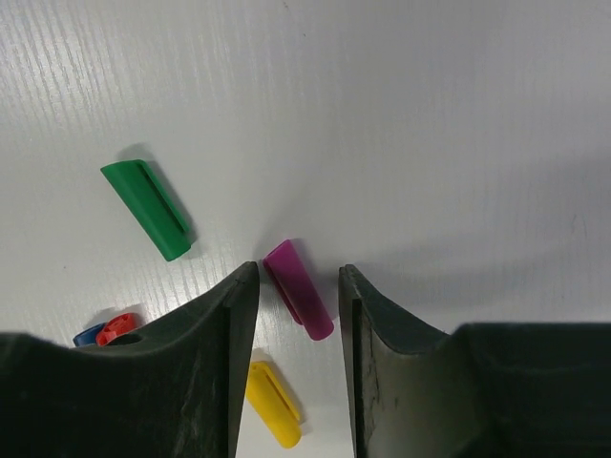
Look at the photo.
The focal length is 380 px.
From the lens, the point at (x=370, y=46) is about 0.129m away.
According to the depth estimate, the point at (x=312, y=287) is 0.146m from the camera.
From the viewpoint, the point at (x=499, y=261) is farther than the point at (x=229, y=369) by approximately 0.049m.
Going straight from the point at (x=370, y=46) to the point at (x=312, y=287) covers 0.090m.
